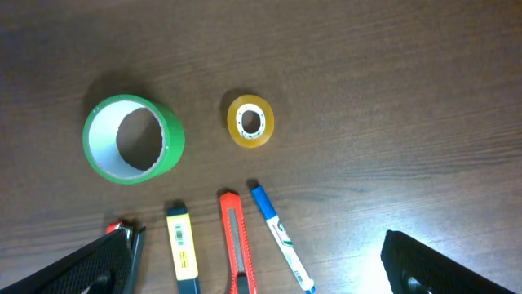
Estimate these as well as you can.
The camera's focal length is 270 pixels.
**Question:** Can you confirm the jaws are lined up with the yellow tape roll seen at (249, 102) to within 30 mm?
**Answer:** yes

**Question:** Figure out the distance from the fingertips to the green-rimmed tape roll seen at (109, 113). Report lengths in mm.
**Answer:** approximately 250 mm

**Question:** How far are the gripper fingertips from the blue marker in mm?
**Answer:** approximately 207 mm

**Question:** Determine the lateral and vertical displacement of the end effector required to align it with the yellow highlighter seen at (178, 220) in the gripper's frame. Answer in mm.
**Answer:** 93 mm to the left; 130 mm down

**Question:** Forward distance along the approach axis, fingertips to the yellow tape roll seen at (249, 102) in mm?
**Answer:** approximately 211 mm

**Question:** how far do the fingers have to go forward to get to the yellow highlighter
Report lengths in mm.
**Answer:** approximately 166 mm

